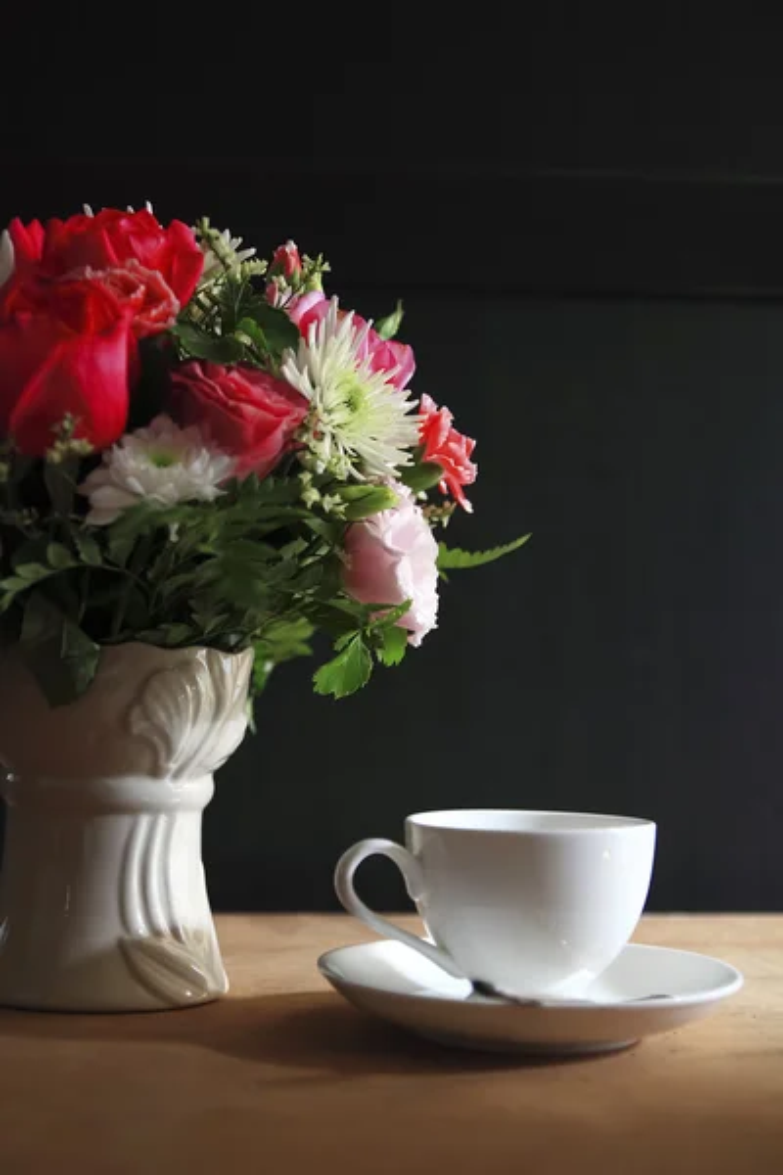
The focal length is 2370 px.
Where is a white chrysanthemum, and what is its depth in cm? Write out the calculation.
Position in the image: (349, 402)
Endpoints: (314, 324), (384, 476)
Span in pixels = √((384 - 314)² + (476 - 324)²) = 167 px
True span ≈ 6.2 cm
Depth = focal length · true span / span in pixels = 2370 · 6.2 / 167 = 88.0 cm
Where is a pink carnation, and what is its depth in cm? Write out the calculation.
Position in the image: (396, 563)
Endpoints: (394, 486), (417, 645)
Span in pixels = √((417 - 394)² + (645 - 486)²) = 161 px
True span ≈ 6.0 cm
Depth = focal length · true span / span in pixels = 2370 · 6.0 / 161 = 88.3 cm
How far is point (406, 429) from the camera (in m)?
0.88
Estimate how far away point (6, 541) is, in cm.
85.9
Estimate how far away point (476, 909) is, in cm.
82.9
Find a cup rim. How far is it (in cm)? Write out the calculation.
Position in the image: (541, 829)
Endpoints: (406, 819), (654, 825)
Span in pixels = √((654 - 406)² + (825 - 819)²) = 248 px
True span ≈ 9.2 cm
Depth = focal length · true span / span in pixels = 2370 · 9.2 / 248 = 87.9 cm
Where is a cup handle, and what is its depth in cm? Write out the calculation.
Position in the image: (412, 892)
Endpoints: (351, 846), (457, 978)
Span in pixels = √((457 - 351)² + (978 - 846)²) = 169 px
True span ≈ 6.1 cm
Depth = focal length · true span / span in pixels = 2370 · 6.1 / 169 = 85.5 cm
